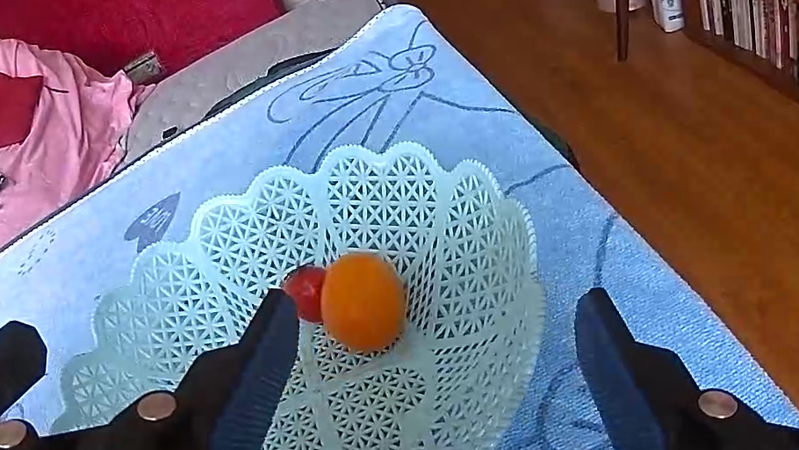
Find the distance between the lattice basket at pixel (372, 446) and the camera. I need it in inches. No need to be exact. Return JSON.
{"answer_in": 7}
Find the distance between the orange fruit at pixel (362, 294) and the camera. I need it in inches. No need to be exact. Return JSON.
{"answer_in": 8}
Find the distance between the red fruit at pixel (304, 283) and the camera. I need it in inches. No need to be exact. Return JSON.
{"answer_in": 10}
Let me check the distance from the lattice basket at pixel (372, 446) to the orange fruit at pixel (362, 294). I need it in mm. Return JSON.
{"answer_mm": 62}
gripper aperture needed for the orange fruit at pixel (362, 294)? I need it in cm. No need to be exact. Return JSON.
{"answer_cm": 4}
